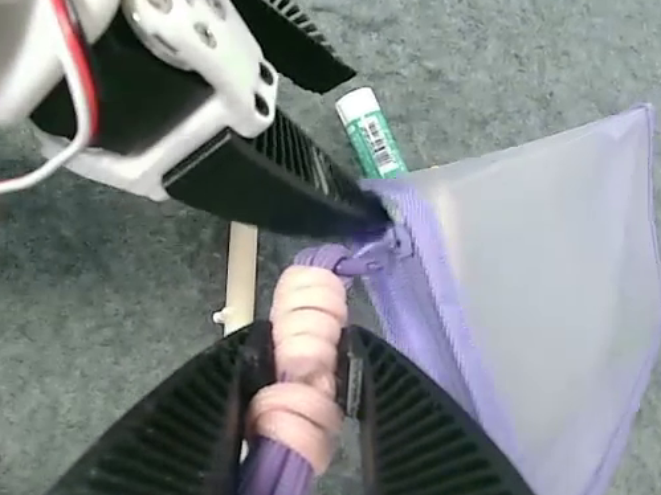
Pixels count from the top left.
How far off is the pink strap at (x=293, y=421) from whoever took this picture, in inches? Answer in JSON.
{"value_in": 4.5}
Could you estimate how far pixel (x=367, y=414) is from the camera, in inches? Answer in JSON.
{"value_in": 4.1}
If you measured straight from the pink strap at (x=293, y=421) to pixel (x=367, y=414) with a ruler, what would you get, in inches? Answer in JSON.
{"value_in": 0.7}
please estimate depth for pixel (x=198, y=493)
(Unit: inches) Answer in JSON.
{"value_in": 3.3}
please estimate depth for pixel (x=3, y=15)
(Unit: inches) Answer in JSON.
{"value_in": 4.5}
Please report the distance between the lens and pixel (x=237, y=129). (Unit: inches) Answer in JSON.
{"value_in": 4.8}
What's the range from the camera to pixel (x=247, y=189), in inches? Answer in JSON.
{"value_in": 5.2}
